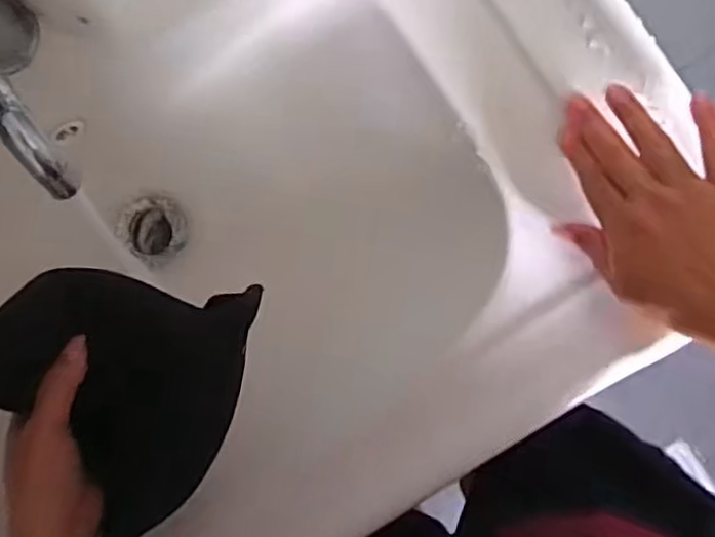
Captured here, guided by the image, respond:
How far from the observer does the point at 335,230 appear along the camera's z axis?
23.21 inches

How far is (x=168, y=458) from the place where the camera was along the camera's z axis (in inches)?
16.98

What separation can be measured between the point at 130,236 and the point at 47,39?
0.182 m

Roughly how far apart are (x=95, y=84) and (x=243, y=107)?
115mm

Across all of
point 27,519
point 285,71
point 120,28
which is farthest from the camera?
point 285,71

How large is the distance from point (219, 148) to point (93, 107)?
103mm

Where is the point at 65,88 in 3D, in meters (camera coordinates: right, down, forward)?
(-0.210, -0.129, 0.483)

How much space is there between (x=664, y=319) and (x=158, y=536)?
0.351 m

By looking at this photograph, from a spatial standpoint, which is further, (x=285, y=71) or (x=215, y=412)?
(x=285, y=71)

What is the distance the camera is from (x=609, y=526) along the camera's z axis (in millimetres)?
474

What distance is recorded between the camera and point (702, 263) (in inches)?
16.58

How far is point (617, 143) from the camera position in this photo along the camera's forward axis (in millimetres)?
468

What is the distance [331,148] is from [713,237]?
10.65 inches

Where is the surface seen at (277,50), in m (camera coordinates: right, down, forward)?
(-0.061, -0.164, 0.529)

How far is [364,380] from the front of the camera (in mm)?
592

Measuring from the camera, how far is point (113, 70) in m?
0.494

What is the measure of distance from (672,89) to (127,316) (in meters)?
0.364

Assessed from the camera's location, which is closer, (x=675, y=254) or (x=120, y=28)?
(x=675, y=254)

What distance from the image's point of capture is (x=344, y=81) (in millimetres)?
549

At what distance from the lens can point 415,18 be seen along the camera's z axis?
1.659 ft

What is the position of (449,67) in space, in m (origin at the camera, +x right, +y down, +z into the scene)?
(0.062, -0.142, 0.512)

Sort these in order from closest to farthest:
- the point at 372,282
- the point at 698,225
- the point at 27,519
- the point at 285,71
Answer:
1. the point at 27,519
2. the point at 698,225
3. the point at 285,71
4. the point at 372,282

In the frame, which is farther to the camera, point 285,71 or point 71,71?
point 285,71
